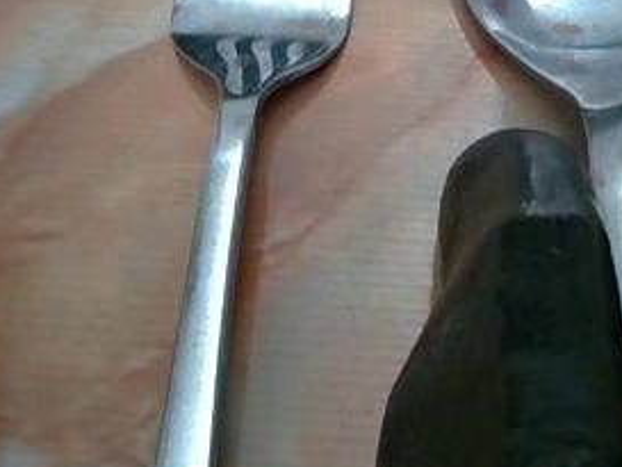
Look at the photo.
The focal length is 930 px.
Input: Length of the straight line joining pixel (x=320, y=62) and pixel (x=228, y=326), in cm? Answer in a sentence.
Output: Measured in 3D, the distance from pixel (x=320, y=62) to pixel (x=228, y=326) is 3.5 centimeters.
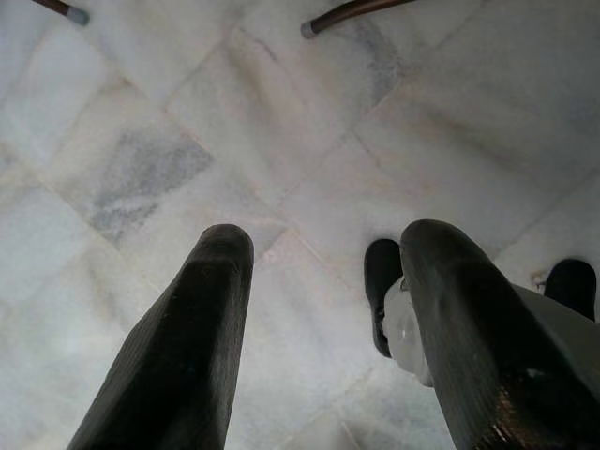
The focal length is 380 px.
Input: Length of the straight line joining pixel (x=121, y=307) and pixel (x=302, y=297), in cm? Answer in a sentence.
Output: Measured in 3D, the distance from pixel (x=121, y=307) to pixel (x=302, y=297) is 32.6 centimeters.
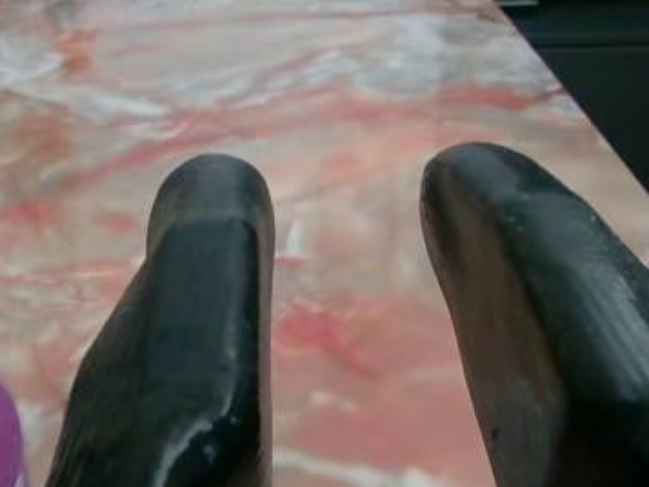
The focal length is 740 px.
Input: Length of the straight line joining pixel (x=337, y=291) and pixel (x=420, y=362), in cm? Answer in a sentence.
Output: Measured in 3D, the distance from pixel (x=337, y=291) to pixel (x=420, y=362) is 4.8 centimeters.
